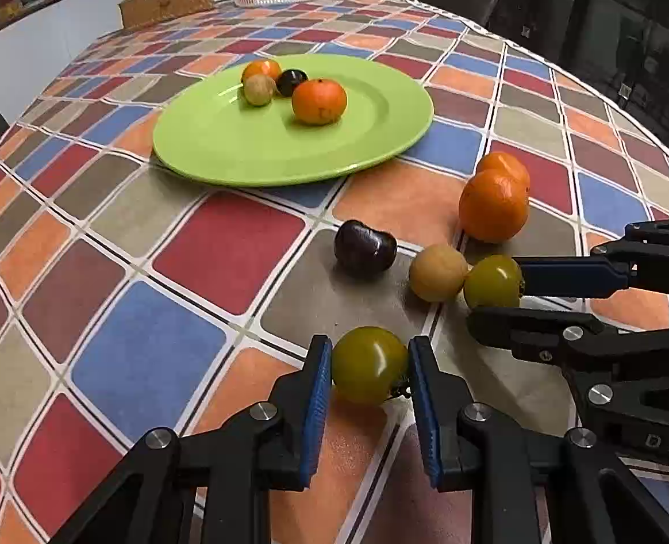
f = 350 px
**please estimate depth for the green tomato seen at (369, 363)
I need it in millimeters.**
roughly 113 millimeters

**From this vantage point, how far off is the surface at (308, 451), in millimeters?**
roughly 76 millimeters

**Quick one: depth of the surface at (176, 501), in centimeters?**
roughly 6.0 centimeters

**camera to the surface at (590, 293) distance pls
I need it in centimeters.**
roughly 12.1 centimeters

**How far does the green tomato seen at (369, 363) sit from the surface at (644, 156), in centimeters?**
roughly 37.9 centimeters

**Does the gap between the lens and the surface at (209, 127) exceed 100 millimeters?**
yes

